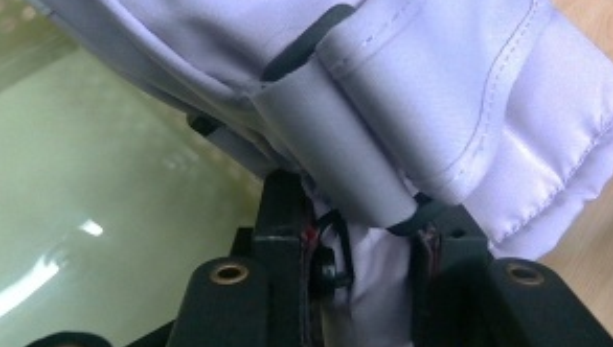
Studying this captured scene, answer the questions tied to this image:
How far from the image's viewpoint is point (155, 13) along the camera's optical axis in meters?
0.077

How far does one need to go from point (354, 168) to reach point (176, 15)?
0.039m

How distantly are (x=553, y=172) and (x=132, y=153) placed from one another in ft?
0.810

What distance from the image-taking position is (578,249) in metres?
0.321

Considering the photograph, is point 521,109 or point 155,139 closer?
point 521,109

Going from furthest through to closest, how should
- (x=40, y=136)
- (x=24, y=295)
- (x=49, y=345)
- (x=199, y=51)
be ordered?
(x=40, y=136)
(x=24, y=295)
(x=199, y=51)
(x=49, y=345)

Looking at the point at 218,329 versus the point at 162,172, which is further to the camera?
the point at 162,172

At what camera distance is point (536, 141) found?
9.4 centimetres

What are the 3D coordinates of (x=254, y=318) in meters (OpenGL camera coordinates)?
(-0.007, -0.020, -0.062)

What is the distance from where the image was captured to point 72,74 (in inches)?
11.67

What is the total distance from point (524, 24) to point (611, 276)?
31.0cm

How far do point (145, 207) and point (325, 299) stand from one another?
209 millimetres

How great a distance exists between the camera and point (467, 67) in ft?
0.254

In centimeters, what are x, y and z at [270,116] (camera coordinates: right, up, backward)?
(-0.6, 0.9, -7.5)

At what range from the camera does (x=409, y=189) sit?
80 millimetres

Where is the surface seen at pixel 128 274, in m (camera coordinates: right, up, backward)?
(-0.100, -0.057, -0.254)

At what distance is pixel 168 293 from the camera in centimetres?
25.4

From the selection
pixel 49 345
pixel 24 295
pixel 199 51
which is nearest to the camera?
pixel 49 345

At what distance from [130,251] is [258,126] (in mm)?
203

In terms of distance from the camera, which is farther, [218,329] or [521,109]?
[521,109]

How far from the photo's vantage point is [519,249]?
3.81 inches

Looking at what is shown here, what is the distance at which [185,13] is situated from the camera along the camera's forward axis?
0.251 feet

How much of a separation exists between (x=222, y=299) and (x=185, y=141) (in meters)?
0.239
